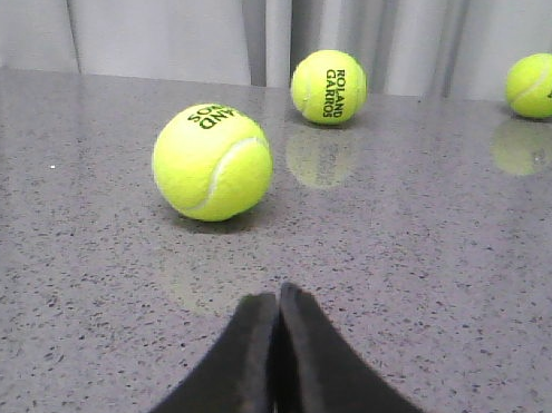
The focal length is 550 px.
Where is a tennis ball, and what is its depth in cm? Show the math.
Pixel: (212, 160)
Edges: (157, 186), (265, 137)
Span in pixels = √((265 - 157)² + (186 - 137)²) = 119 px
Actual span ≈ 6.6 cm
Distance = focal length · actual span / span in pixels = 550 · 6.6 / 119 = 30.5 cm
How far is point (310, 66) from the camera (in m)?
0.486
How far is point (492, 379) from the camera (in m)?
0.221
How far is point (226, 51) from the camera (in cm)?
62.5
